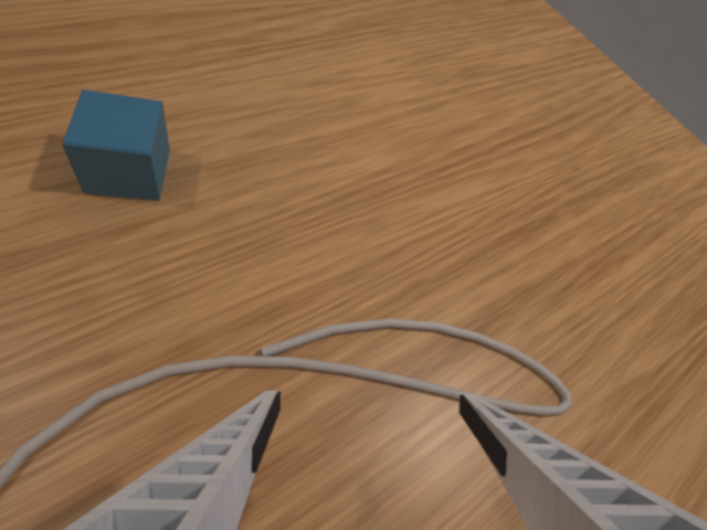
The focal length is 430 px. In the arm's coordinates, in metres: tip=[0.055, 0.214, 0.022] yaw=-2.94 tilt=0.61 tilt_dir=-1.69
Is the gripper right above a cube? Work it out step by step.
Cube: at (118, 145)
Going straight down, the gripper lands at: (314, 446)
Offset right in the image ≈ -0.131 m
Offset up in the image ≈ 0.151 m
Image right, in the arm's axes = (cos(yaw), sin(yaw)) = (cos(-2.94), sin(-2.94)) = (-0.980, -0.200)
Image up, in the arm's axes = (-sin(yaw), cos(yaw)) = (0.200, -0.980)
Move = offset right × image right + offset up × image up = -0.131 × (-0.980, -0.200) + 0.151 × (0.200, -0.980) = (0.159, -0.122) m
Target = tip + move = (0.055, 0.214) + (0.159, -0.122) = (0.214, 0.092) m
Distance to move = √(0.159² + (-0.122)²) = 0.200 m
Lined up (within 0.02 m)? 0.200 ≥ 0.02, so no
